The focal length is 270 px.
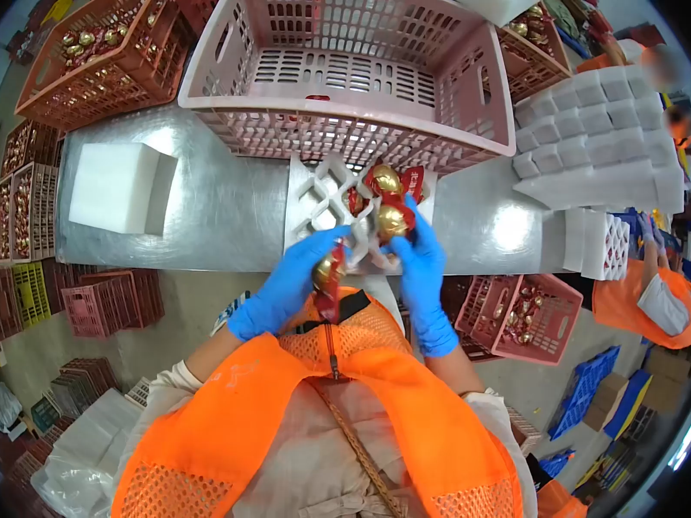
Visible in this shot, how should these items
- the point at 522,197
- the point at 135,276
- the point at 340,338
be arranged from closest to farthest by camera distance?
the point at 340,338, the point at 522,197, the point at 135,276

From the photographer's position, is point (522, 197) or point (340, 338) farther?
point (522, 197)

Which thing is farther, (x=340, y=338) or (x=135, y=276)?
(x=135, y=276)

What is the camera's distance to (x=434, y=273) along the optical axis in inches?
12.93

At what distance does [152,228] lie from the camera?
18.38 inches

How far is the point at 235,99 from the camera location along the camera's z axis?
248 millimetres

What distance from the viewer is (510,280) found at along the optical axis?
2.351 ft

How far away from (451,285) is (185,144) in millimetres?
1053

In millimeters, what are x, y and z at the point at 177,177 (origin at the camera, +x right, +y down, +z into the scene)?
(-366, -179, 475)

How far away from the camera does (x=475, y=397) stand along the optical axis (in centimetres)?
31.0

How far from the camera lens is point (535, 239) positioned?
60.0cm

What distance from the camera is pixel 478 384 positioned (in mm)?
341

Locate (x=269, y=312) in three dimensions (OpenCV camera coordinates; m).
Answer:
(-0.091, 0.065, 0.307)

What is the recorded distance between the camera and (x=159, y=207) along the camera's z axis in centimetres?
46.0

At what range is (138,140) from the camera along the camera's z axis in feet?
1.442

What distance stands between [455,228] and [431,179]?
0.490 feet

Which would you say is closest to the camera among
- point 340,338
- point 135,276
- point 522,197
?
point 340,338

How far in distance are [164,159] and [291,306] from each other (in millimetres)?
440

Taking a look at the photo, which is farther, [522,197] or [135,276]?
[135,276]

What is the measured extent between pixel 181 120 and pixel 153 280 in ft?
3.323

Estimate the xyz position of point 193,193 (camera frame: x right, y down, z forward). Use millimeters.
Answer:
(-318, -139, 480)

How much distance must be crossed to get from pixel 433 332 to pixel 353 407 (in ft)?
0.556

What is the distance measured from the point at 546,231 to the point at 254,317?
2.485ft
